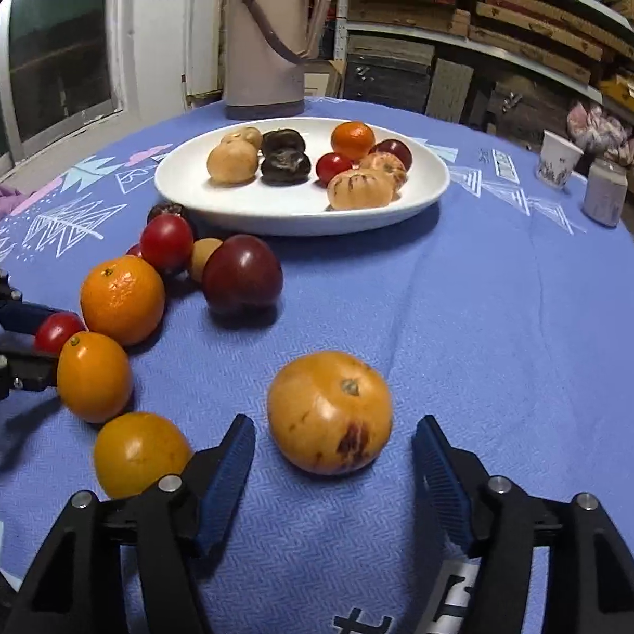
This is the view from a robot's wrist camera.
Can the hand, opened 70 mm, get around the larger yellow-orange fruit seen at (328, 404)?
Yes.

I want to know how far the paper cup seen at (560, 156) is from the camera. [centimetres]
33.3 cm.

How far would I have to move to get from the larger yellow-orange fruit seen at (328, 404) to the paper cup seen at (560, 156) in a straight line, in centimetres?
51.9 cm.

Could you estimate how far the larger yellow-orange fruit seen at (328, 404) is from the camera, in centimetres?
9.5 cm.

